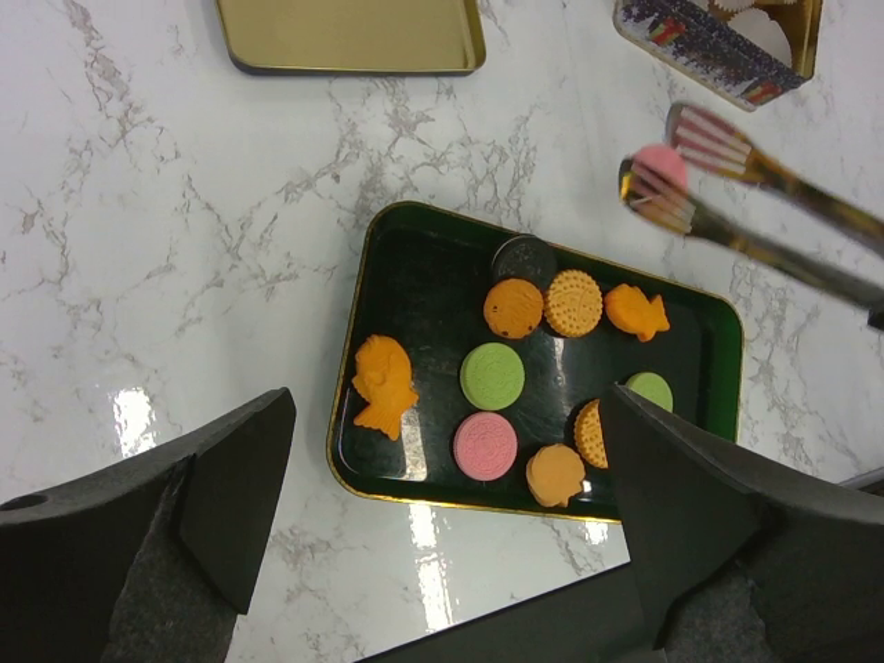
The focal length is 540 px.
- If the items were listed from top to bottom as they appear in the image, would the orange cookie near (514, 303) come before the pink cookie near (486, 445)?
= yes
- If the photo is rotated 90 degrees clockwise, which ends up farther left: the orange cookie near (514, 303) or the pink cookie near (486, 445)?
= the pink cookie
